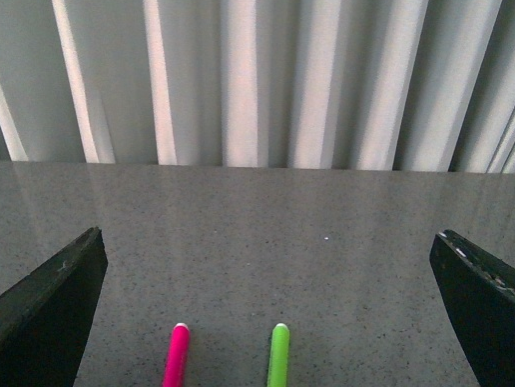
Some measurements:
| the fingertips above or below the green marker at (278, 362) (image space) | Above. |
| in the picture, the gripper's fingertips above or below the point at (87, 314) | Above. |
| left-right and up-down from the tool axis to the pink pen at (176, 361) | Left by 55 mm / down by 266 mm. |
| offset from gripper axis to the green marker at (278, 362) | Right by 36 mm / down by 269 mm. |
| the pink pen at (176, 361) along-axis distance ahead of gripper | 134 mm. |
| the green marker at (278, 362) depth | 352 mm. |
